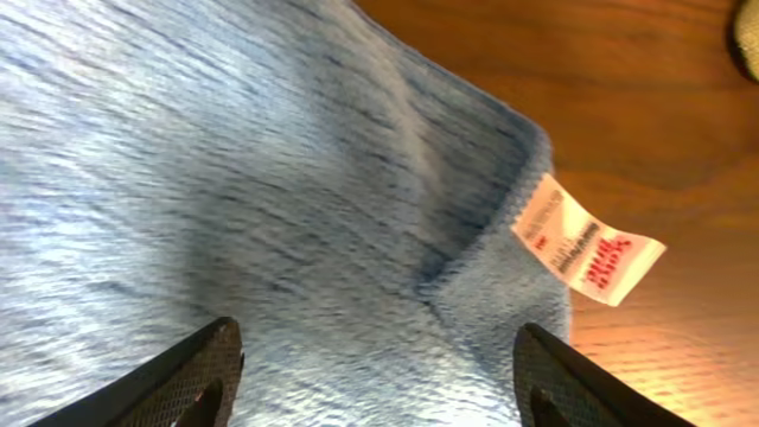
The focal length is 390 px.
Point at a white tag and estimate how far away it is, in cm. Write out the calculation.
Position in the image: (599, 259)
Edge pixels: (562, 280), (598, 222)
Size in pixels = √((598 − 562)² + (280 − 222)²) = 68 px
Real size ≈ 2.3 cm
Depth = focal length × real size / size in pixels = 390 × 2.3 / 68 = 13.2 cm
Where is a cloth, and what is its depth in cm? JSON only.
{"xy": [265, 176], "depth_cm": 10.7}
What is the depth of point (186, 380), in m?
0.070
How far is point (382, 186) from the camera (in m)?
0.115
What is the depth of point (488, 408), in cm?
12.7
